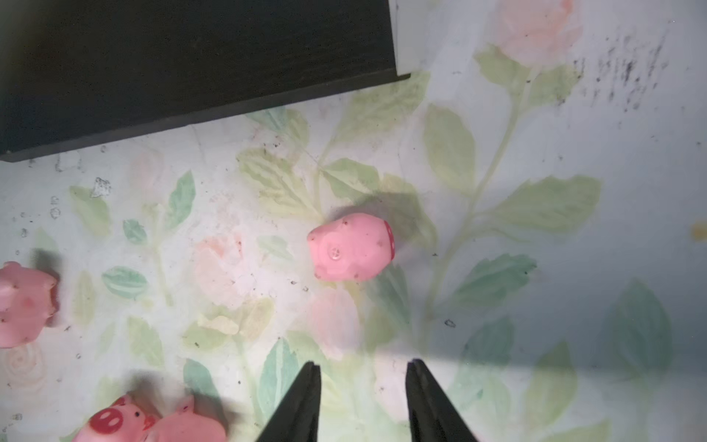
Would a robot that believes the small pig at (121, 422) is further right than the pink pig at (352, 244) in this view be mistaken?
yes

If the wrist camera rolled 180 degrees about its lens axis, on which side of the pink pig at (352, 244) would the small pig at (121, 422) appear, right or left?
right

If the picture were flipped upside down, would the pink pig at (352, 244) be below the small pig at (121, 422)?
yes

